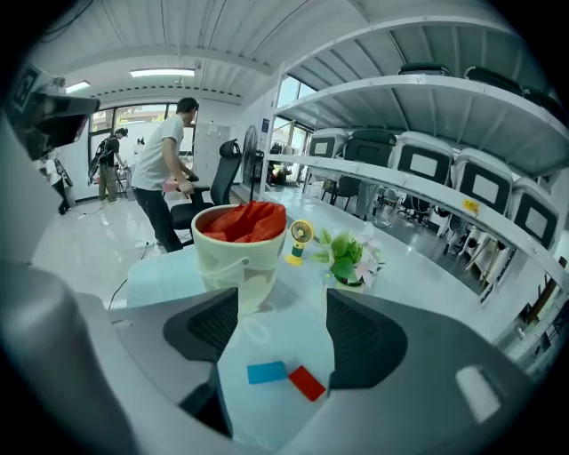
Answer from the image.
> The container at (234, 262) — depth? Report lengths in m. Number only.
0.18
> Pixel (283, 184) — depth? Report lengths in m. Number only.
4.86
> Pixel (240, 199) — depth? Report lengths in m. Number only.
2.77
